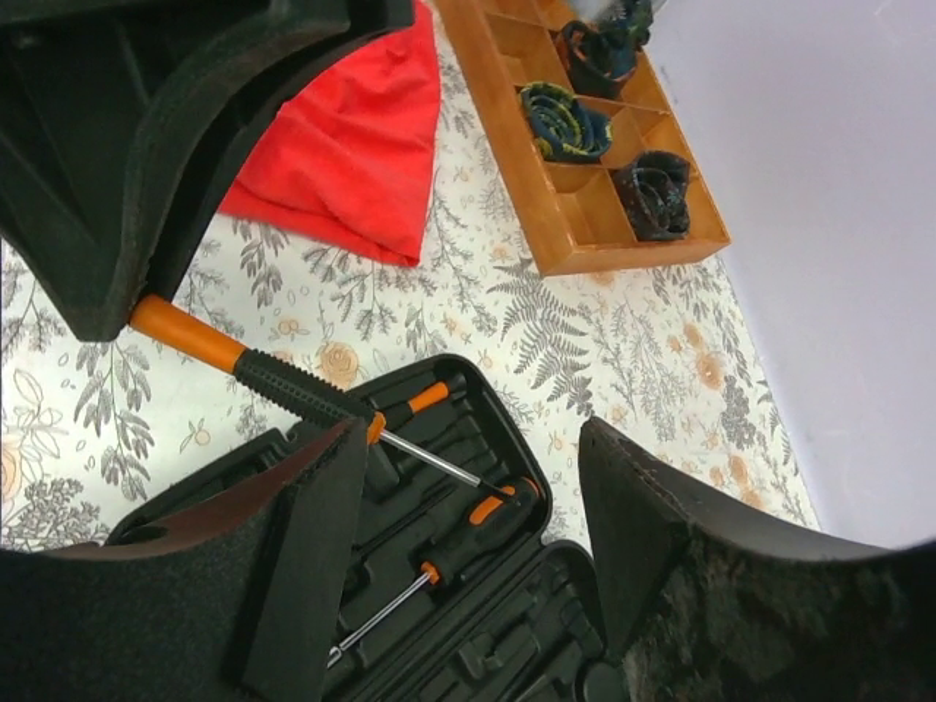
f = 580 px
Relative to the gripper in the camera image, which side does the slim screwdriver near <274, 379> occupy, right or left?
left
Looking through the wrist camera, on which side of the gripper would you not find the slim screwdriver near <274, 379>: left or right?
right
